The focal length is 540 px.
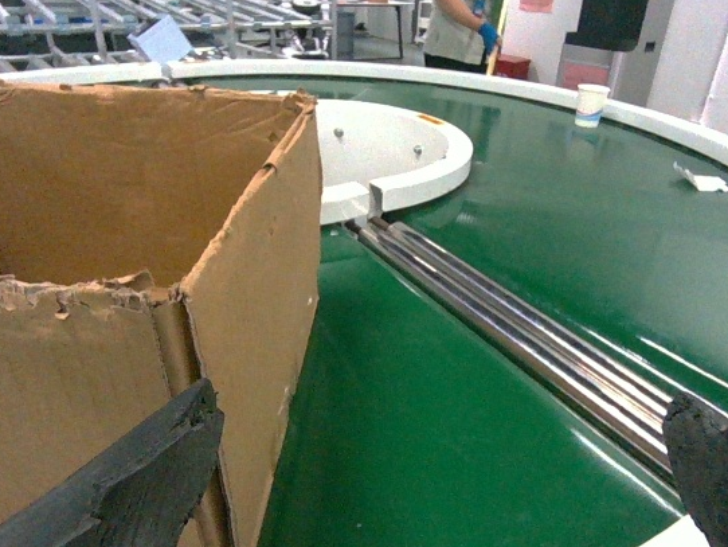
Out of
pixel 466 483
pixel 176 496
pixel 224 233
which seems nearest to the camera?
pixel 176 496

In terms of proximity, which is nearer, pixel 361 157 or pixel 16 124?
pixel 16 124

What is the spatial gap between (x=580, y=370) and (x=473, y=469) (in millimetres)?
154

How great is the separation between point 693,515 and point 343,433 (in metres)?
0.321

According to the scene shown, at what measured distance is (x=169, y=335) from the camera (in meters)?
0.175

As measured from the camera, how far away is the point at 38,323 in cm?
17.3

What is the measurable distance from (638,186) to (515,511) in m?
0.725

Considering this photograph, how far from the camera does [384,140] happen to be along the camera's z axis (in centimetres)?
110.9

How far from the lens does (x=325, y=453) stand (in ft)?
1.234

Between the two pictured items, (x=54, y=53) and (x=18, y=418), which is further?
(x=54, y=53)

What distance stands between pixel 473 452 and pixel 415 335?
145 millimetres

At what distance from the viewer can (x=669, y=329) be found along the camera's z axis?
517 mm

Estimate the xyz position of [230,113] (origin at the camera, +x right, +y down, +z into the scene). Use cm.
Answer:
(-11.0, -13.2, 44.9)

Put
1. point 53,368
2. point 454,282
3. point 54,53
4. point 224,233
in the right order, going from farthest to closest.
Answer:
point 54,53, point 454,282, point 224,233, point 53,368

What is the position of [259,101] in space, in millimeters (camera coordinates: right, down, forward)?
(-85, -140, 443)

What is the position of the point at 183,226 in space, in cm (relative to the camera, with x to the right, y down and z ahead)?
(-16.5, -4.3, 50.2)

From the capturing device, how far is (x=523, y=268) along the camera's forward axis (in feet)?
2.050

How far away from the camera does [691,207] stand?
814 millimetres

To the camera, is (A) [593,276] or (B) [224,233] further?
(A) [593,276]

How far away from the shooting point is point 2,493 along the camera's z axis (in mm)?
218

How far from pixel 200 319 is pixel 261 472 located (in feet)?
0.509

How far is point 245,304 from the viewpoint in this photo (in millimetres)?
244

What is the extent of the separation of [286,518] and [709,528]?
288 mm
